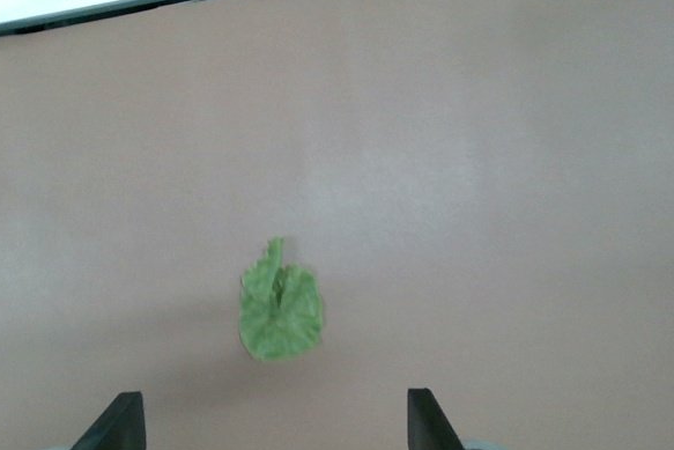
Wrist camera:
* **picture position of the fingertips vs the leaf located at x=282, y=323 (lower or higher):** lower
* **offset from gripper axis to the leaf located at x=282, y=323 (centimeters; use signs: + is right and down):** (-1.5, 8.8)
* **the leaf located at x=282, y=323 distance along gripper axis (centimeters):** 35.7
